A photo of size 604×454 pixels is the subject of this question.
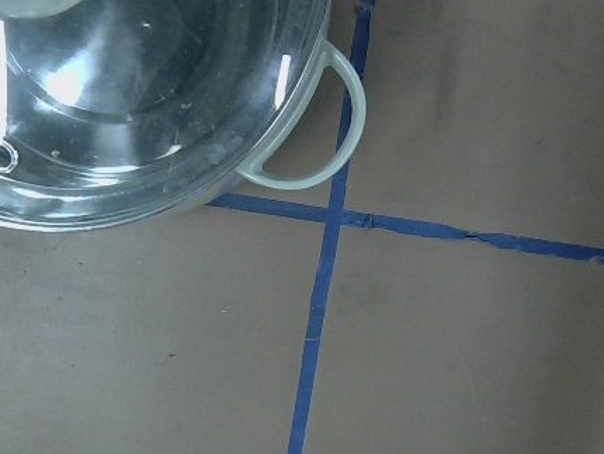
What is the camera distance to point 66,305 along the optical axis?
0.428 m

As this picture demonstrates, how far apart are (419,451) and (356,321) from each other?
0.337 ft

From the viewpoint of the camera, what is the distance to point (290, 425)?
44.1cm

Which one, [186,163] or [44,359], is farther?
[44,359]

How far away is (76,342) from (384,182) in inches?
9.06

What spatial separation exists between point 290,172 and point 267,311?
0.093m

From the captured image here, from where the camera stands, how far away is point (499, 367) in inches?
17.39

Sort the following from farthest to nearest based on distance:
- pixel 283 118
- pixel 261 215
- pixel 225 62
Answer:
pixel 261 215 → pixel 225 62 → pixel 283 118

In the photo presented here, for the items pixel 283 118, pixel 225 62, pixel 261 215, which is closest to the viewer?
pixel 283 118

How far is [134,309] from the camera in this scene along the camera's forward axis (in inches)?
16.91

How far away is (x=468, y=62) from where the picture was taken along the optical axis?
0.422 meters

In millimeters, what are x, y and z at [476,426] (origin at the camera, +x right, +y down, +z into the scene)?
(120, 137, 445)

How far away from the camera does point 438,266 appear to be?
1.422ft

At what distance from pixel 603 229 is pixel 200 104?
0.272 meters

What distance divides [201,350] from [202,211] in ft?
0.307

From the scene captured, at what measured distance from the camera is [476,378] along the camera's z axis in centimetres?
44.2

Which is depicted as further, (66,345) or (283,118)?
(66,345)

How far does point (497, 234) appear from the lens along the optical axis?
43.3 centimetres

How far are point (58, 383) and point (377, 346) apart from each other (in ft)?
0.711

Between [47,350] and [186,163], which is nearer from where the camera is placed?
[186,163]

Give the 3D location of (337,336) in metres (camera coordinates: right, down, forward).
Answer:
(0.024, 0.074, 0.436)

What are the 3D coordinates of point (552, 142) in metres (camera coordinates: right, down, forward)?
(0.161, -0.054, 0.428)

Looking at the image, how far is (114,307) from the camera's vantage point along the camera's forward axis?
1.408 feet
